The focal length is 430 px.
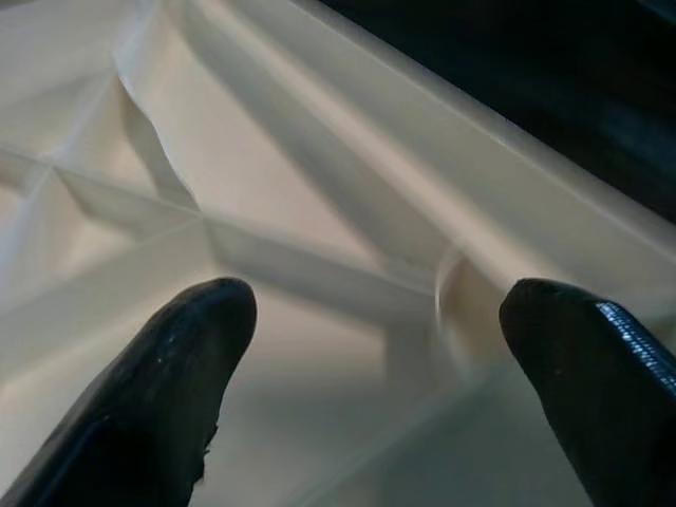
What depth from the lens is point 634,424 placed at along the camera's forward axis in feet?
0.204

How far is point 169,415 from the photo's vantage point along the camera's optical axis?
6.3cm

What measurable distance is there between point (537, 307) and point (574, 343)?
0.042ft

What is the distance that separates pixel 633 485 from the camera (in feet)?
0.207

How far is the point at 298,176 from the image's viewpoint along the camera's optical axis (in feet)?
0.538

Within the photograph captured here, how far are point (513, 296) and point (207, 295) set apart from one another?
0.065m

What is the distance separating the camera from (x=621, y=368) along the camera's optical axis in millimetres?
64

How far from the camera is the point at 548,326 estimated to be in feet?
0.270

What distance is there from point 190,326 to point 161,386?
13 mm

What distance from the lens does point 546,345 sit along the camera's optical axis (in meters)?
0.083

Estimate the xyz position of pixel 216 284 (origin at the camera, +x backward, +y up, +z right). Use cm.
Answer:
(-8.9, -0.6, -2.6)

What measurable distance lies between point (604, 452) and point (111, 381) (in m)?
0.074

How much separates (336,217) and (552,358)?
8.5 centimetres

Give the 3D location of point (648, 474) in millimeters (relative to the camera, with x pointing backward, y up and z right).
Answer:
(-62, -31, 44)

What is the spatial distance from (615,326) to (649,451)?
1.8 cm

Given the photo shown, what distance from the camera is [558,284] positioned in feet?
0.278

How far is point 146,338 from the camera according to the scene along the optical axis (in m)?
0.068

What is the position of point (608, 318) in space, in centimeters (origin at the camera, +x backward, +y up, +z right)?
(-6.9, -1.0, 4.3)
